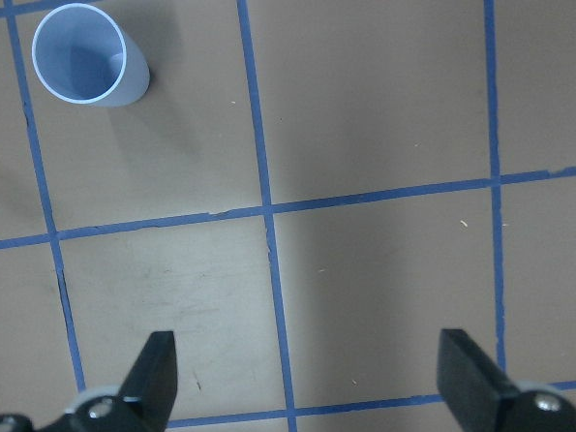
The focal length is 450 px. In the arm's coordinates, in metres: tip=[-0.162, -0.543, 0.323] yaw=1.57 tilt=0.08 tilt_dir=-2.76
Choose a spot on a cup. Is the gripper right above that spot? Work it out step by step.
Cup: pixel (88, 63)
Going straight down, the gripper lands at: (301, 225)
Error right in the image ~ -0.207 m
Error up in the image ~ 0.168 m
Image right, in the arm's axes = (cos(yaw), sin(yaw)) = (cos(1.57), sin(1.57)) = (0.001, 1.000)
Image up, in the arm's axes = (-sin(yaw), cos(yaw)) = (-1.000, 0.001)
Move = error right * image right + error up * image up = -0.207 * (0.001, 1.000) + 0.168 * (-1.000, 0.001) = (-0.168, -0.207) m
Goal = tip + move = (-0.162, -0.543) + (-0.168, -0.207) = (-0.330, -0.750) m
Distance to move = sqrt((-0.168)**2 + (-0.207)**2) = 0.267 m
Lined up (within 0.02 m)? 0.267 >= 0.02, so no
